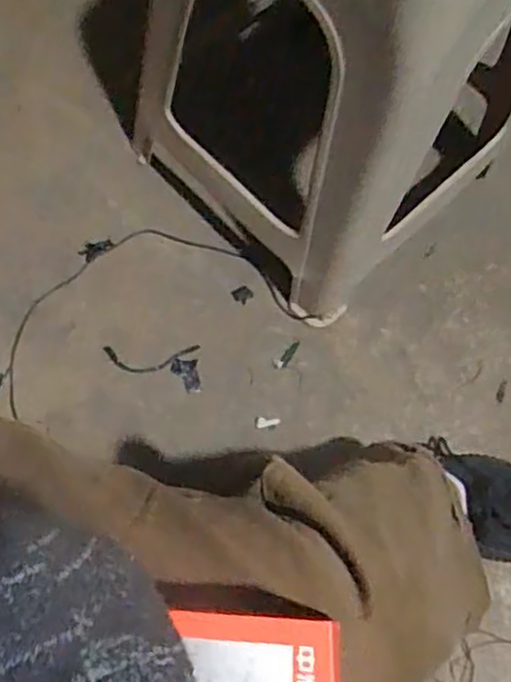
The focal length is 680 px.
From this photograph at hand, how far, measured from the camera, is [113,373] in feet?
2.671

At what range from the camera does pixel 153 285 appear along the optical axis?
0.826 metres

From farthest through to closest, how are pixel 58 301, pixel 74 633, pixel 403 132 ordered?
pixel 58 301 → pixel 403 132 → pixel 74 633

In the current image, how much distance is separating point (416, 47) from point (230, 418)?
18.09 inches

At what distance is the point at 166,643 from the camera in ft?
0.625

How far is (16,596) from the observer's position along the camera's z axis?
168 millimetres

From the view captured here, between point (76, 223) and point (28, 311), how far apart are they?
0.132m

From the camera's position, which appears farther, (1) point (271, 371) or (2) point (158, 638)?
(1) point (271, 371)

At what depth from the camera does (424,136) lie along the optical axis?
1.952 feet

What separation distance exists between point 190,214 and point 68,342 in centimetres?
22.7

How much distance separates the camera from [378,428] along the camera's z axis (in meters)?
0.820

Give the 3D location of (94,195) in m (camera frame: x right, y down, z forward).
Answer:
(-0.213, -0.192, 0.869)

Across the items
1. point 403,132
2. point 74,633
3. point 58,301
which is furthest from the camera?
point 58,301

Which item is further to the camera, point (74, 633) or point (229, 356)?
point (229, 356)

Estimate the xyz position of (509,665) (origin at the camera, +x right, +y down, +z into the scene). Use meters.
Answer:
(0.260, 0.334, 0.755)

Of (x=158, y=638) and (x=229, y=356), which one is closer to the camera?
(x=158, y=638)

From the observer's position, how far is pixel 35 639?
16.3 centimetres

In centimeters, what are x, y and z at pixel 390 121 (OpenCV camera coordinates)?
(11.2, -18.6, 58.2)

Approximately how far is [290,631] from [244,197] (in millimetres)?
574

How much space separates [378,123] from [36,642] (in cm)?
53.0

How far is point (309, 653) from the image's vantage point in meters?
0.259

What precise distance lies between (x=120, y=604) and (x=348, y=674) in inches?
6.67

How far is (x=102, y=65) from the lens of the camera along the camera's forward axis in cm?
91.5
